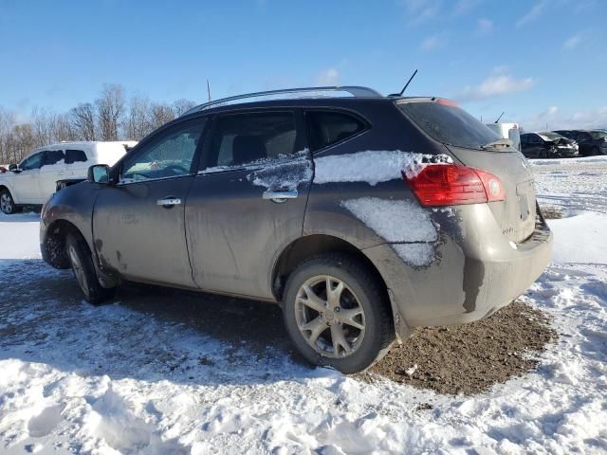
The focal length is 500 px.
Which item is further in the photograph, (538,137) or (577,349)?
(538,137)

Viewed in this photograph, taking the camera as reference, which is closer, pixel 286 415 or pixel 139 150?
pixel 286 415

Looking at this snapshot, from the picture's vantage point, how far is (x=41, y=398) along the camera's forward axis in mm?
3020

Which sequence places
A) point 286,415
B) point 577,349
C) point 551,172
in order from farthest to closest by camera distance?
point 551,172
point 577,349
point 286,415

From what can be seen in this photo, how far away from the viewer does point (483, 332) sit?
3846 mm

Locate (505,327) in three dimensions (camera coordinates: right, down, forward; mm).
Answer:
(1581, 781, 3922)

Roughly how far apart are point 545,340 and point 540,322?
13.8 inches

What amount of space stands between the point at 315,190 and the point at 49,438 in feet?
6.54

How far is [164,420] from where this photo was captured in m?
2.71

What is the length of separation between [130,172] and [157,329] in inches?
54.3

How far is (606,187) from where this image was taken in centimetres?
1188

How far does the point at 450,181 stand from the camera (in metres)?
2.76

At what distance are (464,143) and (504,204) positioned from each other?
433 mm

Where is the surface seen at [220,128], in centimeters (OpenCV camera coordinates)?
(-63, -75, 381)

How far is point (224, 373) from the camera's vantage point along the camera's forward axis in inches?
130

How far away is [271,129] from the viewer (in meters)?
3.54

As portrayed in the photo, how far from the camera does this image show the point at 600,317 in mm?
3898

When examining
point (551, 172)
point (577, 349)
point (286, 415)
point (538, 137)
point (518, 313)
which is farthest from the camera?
point (538, 137)

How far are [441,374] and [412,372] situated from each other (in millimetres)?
183

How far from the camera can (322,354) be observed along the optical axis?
324 centimetres

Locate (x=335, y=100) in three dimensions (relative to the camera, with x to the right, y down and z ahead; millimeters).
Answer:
(209, -838, 3301)

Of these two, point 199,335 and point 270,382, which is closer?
point 270,382

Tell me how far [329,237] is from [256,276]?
24.8 inches
